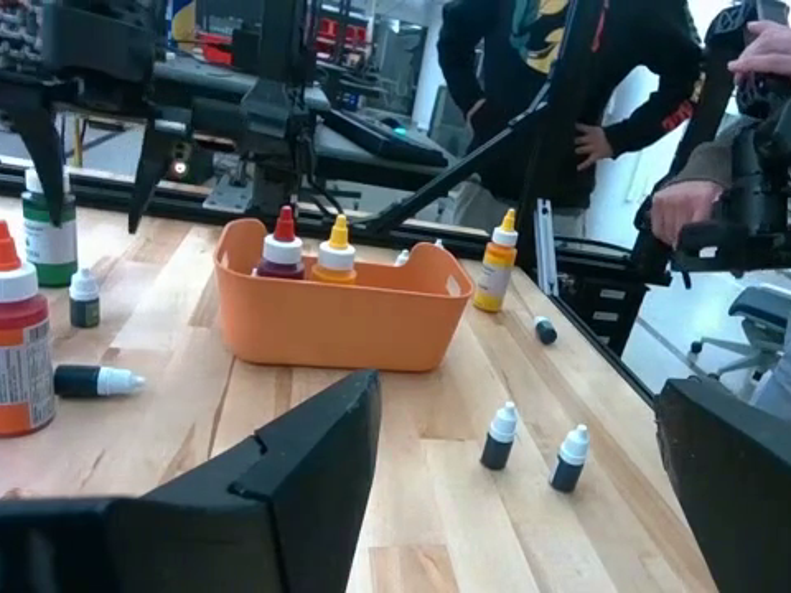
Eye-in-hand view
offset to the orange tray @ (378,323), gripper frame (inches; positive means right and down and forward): (-3.6, 4.3, 12.0)
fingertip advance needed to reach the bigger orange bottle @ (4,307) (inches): 6.6
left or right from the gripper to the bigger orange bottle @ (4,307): left
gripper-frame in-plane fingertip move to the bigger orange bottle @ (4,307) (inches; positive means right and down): (-10.4, 1.7)
